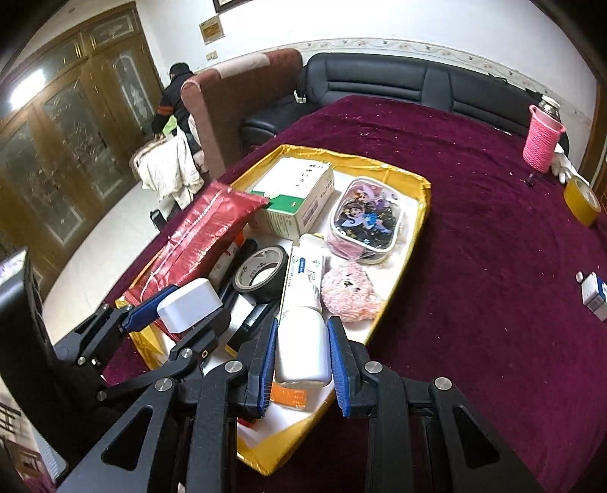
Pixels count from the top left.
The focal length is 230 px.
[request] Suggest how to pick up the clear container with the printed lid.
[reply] Grip its sides gently, keeping it level
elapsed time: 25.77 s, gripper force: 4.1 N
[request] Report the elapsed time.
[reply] 25.77 s
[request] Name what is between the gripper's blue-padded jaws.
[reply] A white tube with a rounded white end
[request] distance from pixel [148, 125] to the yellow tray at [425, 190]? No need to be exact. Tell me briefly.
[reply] A straight line from pixel [148, 125] to the yellow tray at [425, 190] would be 327 centimeters long.
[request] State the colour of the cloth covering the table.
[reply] Dark purple or maroon
